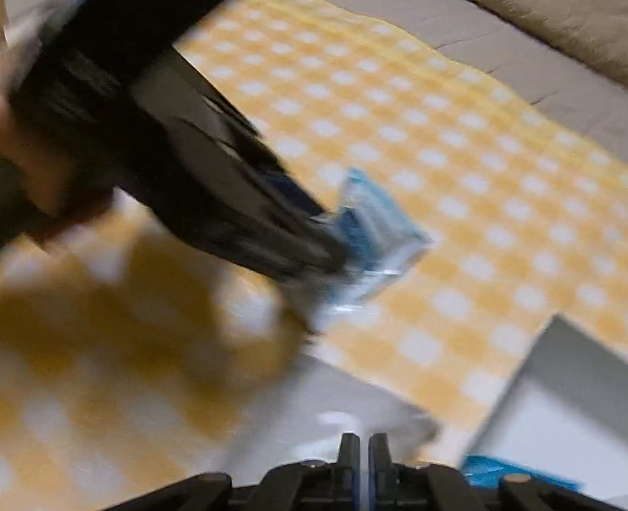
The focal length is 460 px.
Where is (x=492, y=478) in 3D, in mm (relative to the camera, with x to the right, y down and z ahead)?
(77, 96, 175)

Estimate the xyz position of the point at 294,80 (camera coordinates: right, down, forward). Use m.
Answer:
(-0.020, -0.157, 0.396)

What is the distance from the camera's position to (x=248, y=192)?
6.99 inches

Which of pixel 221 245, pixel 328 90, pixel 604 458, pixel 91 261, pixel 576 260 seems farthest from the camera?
pixel 328 90

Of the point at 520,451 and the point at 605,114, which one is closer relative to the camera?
the point at 520,451

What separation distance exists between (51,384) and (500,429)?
0.742 ft

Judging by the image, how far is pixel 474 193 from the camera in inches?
13.17

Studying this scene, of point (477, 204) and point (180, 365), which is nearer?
point (180, 365)

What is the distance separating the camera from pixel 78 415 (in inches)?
7.47

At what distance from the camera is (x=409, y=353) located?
9.45 inches

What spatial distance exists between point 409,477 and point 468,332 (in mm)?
177

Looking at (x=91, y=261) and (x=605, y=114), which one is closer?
(x=91, y=261)

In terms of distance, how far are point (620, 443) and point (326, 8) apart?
537 millimetres

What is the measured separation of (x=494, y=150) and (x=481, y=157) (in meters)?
0.02

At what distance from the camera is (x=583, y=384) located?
0.20 m

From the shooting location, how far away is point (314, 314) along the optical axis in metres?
0.25

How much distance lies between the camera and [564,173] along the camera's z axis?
36.7 cm

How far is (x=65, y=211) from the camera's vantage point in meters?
0.16

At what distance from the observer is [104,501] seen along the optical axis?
0.546 feet

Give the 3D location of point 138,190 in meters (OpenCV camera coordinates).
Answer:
(-0.059, -0.023, 0.148)

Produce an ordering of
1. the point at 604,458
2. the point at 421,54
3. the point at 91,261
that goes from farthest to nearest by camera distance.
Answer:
the point at 421,54, the point at 91,261, the point at 604,458

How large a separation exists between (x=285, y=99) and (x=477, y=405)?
28.1cm

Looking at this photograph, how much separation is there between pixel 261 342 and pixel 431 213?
155 mm
